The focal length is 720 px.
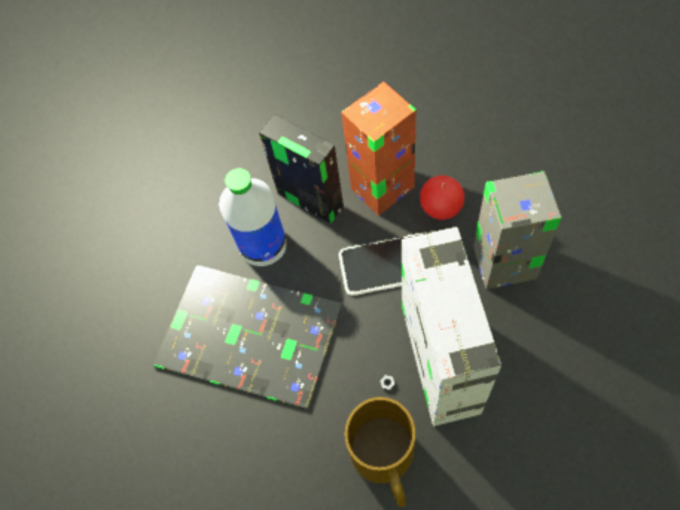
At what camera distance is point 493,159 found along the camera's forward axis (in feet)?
3.574

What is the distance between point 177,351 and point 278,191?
268 millimetres

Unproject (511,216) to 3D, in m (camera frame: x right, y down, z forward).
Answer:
(0.203, -0.046, 0.839)

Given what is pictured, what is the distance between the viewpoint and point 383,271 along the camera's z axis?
1.017 m

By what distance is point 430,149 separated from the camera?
3.628 ft

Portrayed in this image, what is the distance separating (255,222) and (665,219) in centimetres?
59.5

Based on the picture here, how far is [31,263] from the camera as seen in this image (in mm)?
1074

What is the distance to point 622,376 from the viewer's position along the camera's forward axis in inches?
36.85

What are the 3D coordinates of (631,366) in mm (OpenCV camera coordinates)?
(385, 148, 941)

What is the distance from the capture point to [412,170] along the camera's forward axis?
1.029 m

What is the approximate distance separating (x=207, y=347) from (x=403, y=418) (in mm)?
285

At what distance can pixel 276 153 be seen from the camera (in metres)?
0.967

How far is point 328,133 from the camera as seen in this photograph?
1.133m

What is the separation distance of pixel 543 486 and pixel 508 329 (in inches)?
7.93

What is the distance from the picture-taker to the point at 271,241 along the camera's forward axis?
3.256ft

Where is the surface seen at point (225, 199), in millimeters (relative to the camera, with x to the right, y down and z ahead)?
(-145, -71, 924)
